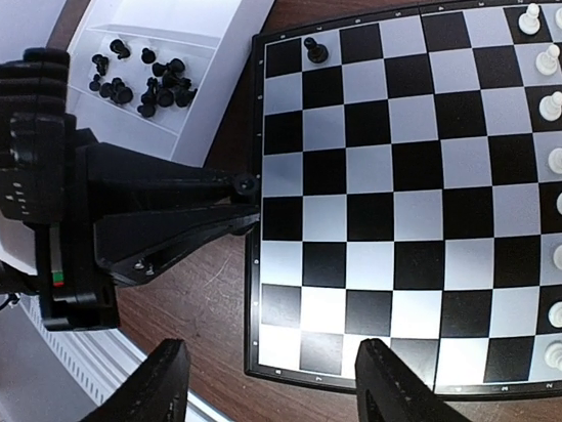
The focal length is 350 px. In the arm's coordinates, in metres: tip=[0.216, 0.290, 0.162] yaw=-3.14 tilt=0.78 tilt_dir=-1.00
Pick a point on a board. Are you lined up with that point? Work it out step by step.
Board: at (412, 227)
Spot straight below the gripper: (370, 297)
Offset right in the image ≈ 0.029 m
Offset up in the image ≈ 0.044 m
Image right, in the arm's axes = (cos(yaw), sin(yaw)) = (cos(-3.14), sin(-3.14)) = (-1.000, -0.002)
Image up, in the arm's axes = (-sin(yaw), cos(yaw)) = (0.002, -1.000)
Move = offset right * image right + offset up * image up = 0.029 * (-1.000, -0.002) + 0.044 * (0.002, -1.000) = (-0.029, -0.044) m
Target = tip + move = (0.216, 0.290) + (-0.029, -0.044) = (0.187, 0.246) m
Length of the move = sqrt((-0.029)^2 + (-0.044)^2) = 0.053 m
Lined up (within 0.02 m)? 0.053 >= 0.02, so no
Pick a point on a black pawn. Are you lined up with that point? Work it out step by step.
Black pawn: at (316, 52)
Spot straight below the gripper: (370, 297)
Offset right in the image ≈ -0.023 m
Offset up in the image ≈ 0.173 m
Image right, in the arm's axes = (cos(yaw), sin(yaw)) = (cos(-3.14), sin(-3.14)) = (-1.000, -0.002)
Image up, in the arm's axes = (-sin(yaw), cos(yaw)) = (0.002, -1.000)
Move = offset right * image right + offset up * image up = -0.023 * (-1.000, -0.002) + 0.173 * (0.002, -1.000) = (0.023, -0.173) m
Target = tip + move = (0.216, 0.290) + (0.023, -0.173) = (0.239, 0.117) m
Length of the move = sqrt(0.023^2 + (-0.173)^2) = 0.175 m
Lined up (within 0.02 m)? 0.175 >= 0.02, so no
